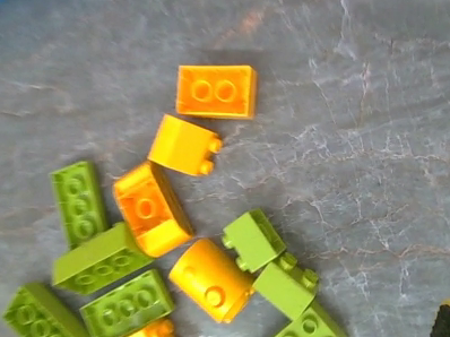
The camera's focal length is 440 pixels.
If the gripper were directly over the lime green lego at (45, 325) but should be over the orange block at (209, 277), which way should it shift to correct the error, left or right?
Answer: Right.
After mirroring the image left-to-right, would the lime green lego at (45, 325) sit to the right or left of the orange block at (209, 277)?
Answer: Right.
